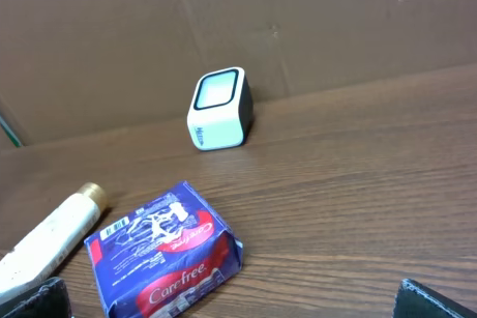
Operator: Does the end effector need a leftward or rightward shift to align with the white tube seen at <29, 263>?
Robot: left
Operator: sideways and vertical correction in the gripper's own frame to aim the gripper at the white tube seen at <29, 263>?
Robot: left 232mm; down 182mm
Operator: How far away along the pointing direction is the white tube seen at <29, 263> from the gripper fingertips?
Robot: around 232mm
